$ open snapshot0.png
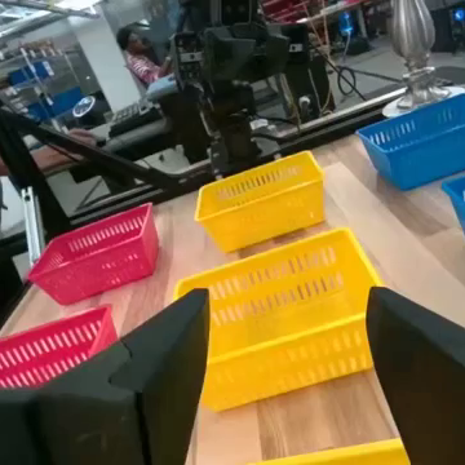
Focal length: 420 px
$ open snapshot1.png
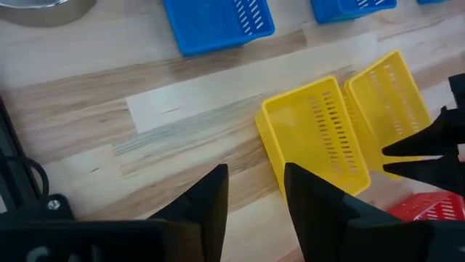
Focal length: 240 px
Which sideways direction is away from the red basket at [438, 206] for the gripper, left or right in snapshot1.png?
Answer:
left
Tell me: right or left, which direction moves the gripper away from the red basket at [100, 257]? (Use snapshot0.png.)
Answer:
right
